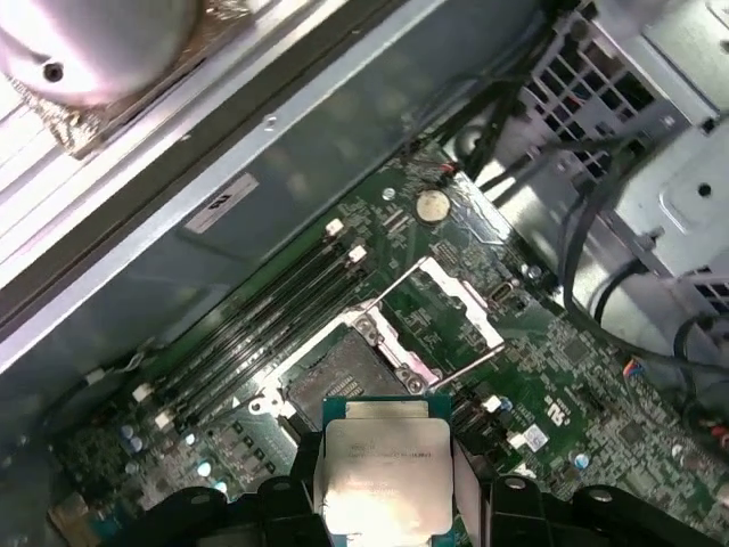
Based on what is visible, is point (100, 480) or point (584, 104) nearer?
point (584, 104)

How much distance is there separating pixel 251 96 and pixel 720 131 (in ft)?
0.66

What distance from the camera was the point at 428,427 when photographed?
0.16m

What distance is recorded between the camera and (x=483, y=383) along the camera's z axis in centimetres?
27.0

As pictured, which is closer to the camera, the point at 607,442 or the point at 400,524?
the point at 400,524

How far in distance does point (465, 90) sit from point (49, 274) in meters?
0.24

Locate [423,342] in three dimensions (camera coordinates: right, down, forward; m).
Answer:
(0.037, 0.039, 0.274)

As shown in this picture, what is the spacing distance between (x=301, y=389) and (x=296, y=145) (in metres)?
0.15

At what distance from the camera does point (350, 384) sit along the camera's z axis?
10.55 inches

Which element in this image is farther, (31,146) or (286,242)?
(31,146)

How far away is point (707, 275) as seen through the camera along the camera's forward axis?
0.26m

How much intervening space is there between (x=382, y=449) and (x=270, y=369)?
0.13 m

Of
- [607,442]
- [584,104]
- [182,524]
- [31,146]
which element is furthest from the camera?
[31,146]

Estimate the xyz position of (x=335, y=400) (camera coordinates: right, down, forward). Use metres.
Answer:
(-0.009, 0.043, 0.159)

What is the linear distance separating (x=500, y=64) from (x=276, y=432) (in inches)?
10.42

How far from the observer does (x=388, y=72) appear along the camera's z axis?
162mm

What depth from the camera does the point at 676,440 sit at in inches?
10.51

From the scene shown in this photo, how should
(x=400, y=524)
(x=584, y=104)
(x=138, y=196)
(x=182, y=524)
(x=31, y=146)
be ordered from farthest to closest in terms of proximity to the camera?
(x=31, y=146) > (x=584, y=104) > (x=400, y=524) > (x=138, y=196) > (x=182, y=524)

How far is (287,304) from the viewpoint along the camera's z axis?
0.28 metres

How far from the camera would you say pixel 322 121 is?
0.17 m

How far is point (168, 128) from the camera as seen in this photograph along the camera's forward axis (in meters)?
0.31

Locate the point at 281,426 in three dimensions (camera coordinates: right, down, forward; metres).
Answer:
(-0.048, 0.089, 0.270)

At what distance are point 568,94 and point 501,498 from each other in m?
0.23
